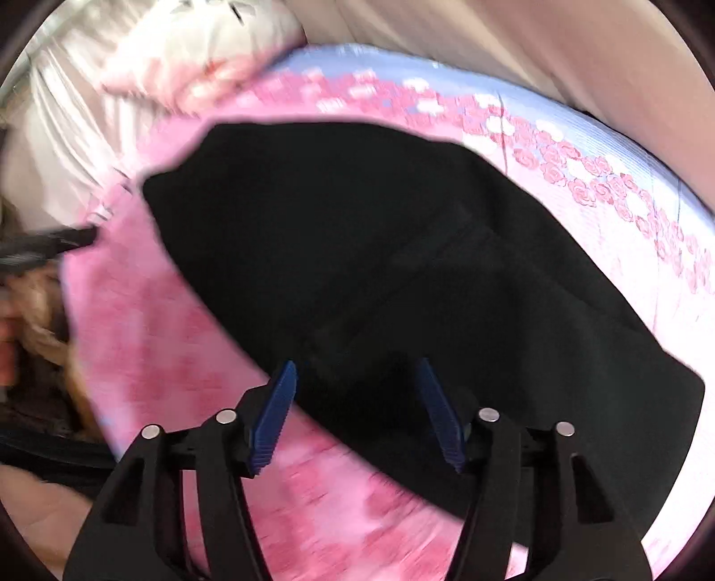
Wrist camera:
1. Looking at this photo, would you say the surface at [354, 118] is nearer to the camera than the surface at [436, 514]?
No.
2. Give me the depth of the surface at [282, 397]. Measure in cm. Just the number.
9.2
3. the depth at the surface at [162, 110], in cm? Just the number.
39.1
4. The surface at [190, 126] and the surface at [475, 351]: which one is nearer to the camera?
surface at [475, 351]
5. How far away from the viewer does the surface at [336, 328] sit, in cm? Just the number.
15.9
